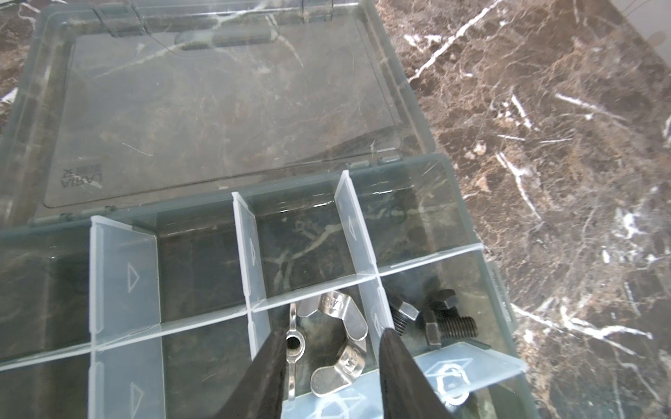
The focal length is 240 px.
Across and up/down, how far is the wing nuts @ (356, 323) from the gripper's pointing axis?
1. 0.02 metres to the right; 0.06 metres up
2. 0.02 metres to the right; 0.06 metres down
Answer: 2
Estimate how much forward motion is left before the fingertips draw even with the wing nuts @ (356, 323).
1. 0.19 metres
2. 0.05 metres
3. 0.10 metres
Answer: 2
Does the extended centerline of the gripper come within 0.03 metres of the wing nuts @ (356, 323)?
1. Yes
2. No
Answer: 2
